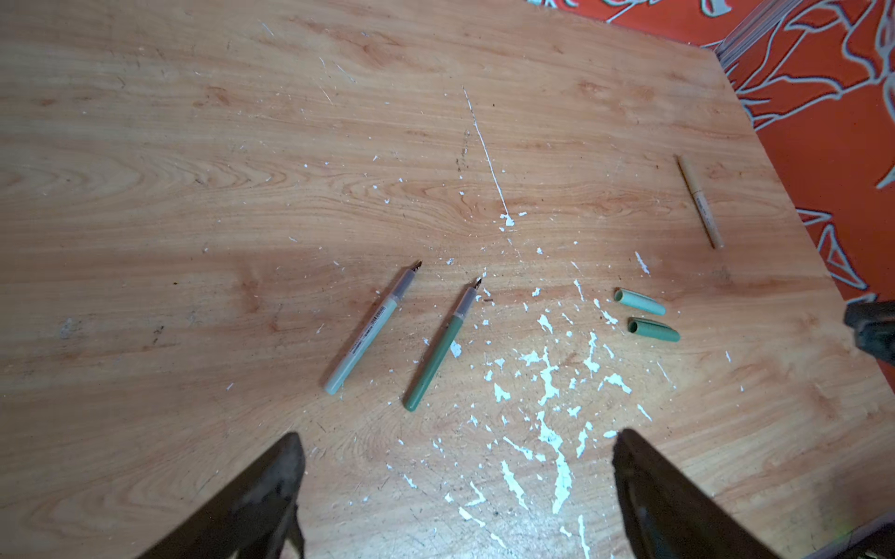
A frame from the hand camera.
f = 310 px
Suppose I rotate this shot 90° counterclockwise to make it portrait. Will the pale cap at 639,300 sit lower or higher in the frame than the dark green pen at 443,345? Higher
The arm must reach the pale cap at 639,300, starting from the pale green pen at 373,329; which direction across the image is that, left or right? Right
